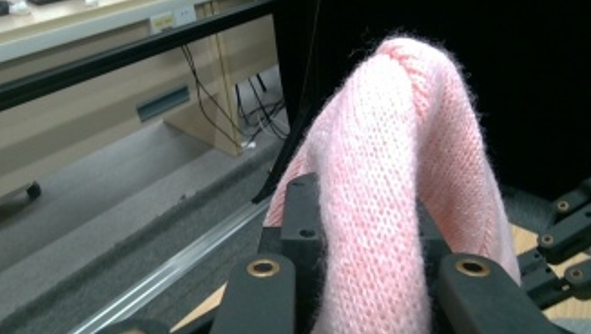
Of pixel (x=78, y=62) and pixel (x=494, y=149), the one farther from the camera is pixel (x=494, y=149).
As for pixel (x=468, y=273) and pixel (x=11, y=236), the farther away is pixel (x=11, y=236).
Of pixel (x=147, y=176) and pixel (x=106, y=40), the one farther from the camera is pixel (x=147, y=176).
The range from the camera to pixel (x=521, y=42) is 42.6 inches.
